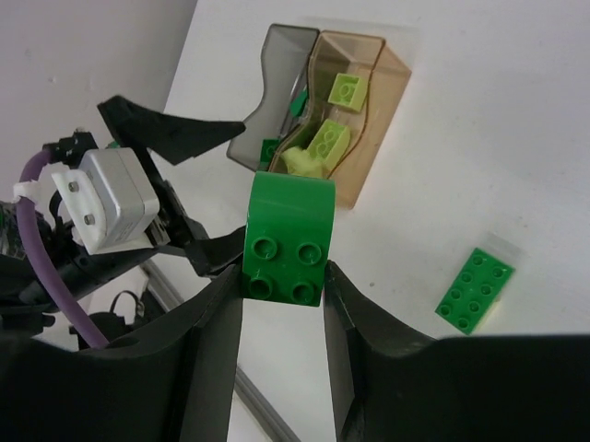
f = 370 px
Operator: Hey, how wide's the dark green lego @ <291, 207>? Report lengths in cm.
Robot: 3.1 centimetres
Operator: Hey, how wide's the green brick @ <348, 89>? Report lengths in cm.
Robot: 3.7 centimetres
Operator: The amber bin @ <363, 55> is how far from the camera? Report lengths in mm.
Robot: 367 millimetres
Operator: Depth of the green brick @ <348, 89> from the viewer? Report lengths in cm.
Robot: 38.4 centimetres
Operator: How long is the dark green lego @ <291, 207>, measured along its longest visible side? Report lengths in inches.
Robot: 1.9 inches
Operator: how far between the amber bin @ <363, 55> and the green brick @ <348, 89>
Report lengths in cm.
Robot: 3.6 centimetres
